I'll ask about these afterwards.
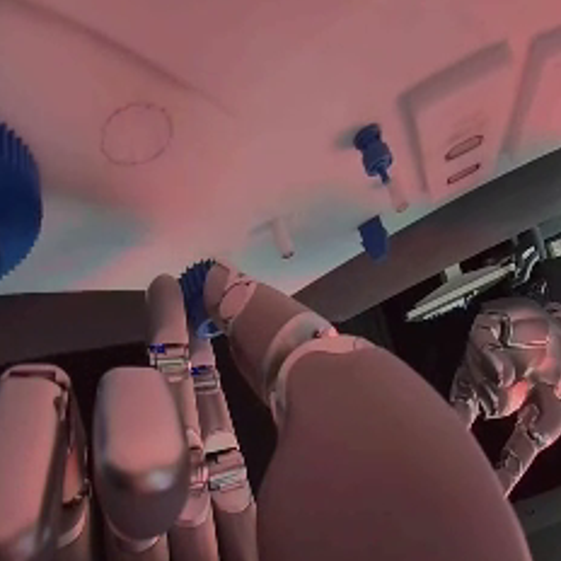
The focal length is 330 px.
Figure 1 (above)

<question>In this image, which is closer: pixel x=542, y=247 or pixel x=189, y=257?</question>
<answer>pixel x=189, y=257</answer>
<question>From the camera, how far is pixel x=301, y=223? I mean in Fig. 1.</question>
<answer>22.0 cm</answer>
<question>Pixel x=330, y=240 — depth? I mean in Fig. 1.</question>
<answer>26.6 cm</answer>
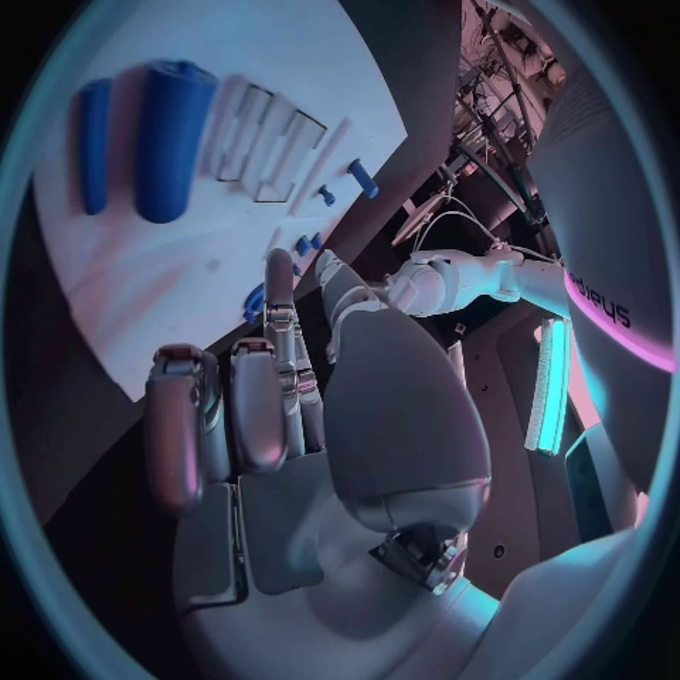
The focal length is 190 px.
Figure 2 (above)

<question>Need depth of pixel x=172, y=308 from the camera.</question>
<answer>15.4 cm</answer>
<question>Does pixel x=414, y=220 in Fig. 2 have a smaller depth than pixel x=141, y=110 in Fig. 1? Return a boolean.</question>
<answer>false</answer>
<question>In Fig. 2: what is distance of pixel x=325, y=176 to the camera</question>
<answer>18.4 cm</answer>
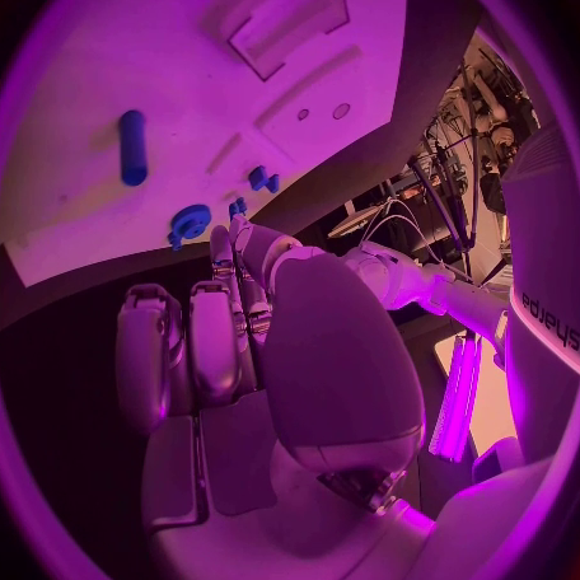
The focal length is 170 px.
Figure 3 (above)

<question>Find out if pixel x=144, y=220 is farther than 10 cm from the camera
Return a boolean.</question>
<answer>true</answer>
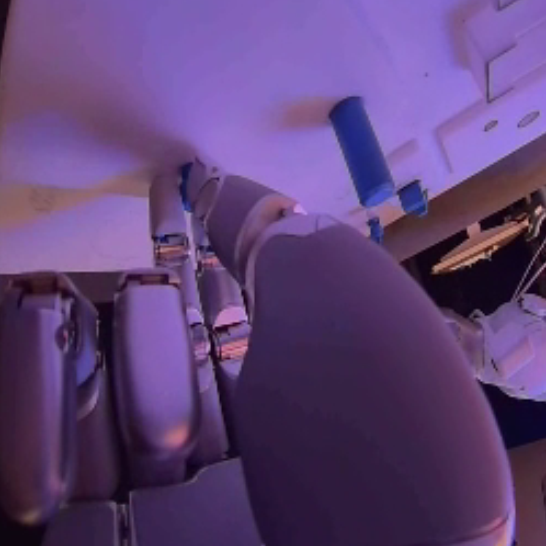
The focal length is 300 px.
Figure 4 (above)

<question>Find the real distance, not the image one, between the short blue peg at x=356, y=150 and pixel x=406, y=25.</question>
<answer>5.0 cm</answer>
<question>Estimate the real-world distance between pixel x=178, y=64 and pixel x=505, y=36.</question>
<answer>13.3 cm</answer>
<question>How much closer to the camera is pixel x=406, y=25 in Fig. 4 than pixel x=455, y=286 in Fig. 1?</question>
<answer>139.0 cm</answer>
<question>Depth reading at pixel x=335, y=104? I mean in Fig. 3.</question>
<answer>13.5 cm</answer>
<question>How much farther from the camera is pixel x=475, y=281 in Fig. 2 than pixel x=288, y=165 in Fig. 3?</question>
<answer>13.7 cm</answer>
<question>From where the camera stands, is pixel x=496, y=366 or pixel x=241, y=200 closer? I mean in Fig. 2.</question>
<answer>pixel x=241, y=200</answer>
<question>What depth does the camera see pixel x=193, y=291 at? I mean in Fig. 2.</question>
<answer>16.8 cm</answer>
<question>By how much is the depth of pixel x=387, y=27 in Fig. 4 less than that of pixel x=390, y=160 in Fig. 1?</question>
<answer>5.3 cm</answer>
